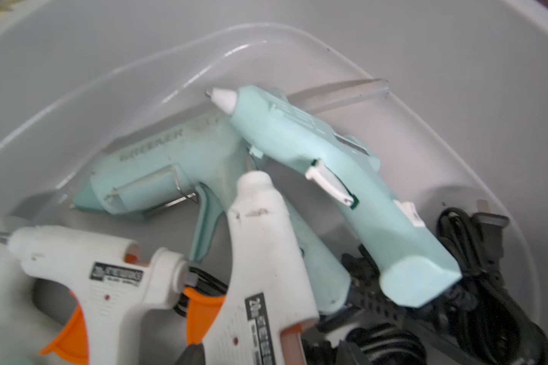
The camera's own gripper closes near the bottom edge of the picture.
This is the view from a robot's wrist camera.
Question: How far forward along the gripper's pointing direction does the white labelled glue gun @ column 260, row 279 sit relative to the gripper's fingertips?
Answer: about 21 millimetres

